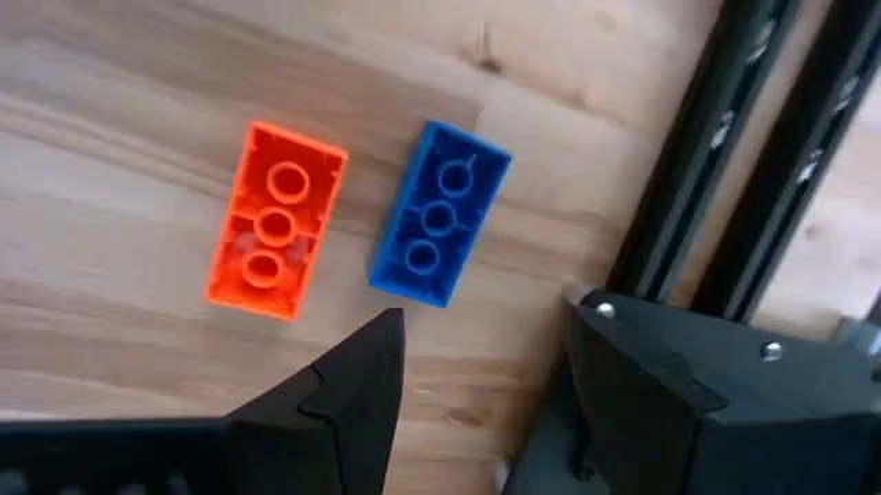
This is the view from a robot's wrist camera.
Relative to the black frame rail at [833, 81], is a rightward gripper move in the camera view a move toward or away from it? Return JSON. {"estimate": "toward"}
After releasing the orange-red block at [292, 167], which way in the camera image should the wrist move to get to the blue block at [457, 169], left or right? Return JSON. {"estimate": "right"}
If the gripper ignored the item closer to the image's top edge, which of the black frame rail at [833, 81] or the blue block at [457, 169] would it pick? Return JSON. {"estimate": "the blue block"}
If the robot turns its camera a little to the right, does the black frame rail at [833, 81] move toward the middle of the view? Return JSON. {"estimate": "yes"}
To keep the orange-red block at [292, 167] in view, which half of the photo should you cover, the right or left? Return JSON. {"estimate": "right"}
